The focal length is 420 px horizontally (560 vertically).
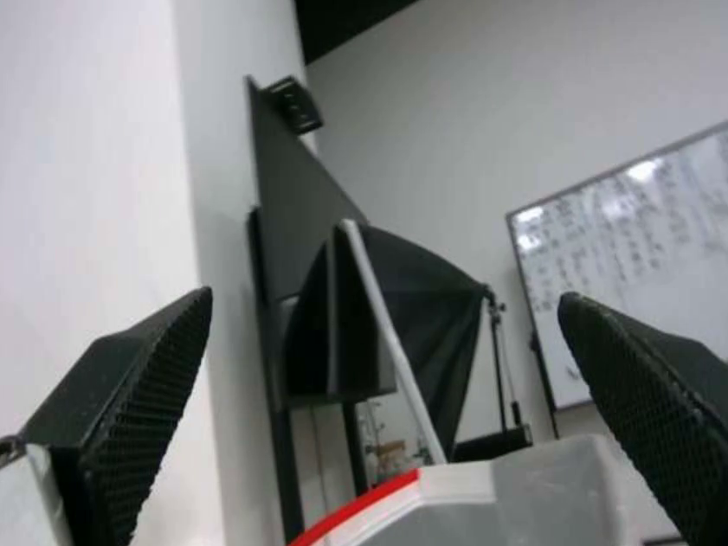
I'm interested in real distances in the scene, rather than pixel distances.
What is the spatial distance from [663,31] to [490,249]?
1.40 meters

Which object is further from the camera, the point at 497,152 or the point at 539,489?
the point at 497,152

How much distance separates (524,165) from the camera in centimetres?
275.3

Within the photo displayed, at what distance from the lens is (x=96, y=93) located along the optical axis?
115.5 cm

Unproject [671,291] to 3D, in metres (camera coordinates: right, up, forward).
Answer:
(1.593, -0.072, 2.221)

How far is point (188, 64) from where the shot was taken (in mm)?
1157

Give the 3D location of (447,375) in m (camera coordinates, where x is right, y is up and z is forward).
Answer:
(0.266, -0.249, 1.347)

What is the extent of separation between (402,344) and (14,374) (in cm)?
109.3

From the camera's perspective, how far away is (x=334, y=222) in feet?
4.41

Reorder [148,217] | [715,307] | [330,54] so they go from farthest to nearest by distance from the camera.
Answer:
[330,54]
[715,307]
[148,217]

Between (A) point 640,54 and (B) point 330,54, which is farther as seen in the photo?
(B) point 330,54

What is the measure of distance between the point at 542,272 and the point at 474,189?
0.64 metres

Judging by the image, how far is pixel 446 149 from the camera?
2.94 metres

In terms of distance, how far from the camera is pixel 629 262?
90.45 inches

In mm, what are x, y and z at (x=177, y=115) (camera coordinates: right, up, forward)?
(-483, 304, 1069)

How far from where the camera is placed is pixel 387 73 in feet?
10.42

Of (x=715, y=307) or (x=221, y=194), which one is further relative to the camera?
(x=715, y=307)

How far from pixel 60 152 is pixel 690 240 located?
2.76 meters

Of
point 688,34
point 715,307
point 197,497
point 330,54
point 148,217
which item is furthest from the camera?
point 330,54

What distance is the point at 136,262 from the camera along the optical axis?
1.03 m

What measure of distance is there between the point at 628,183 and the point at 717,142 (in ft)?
1.35

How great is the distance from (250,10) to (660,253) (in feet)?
7.26

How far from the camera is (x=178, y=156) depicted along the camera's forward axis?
1047mm
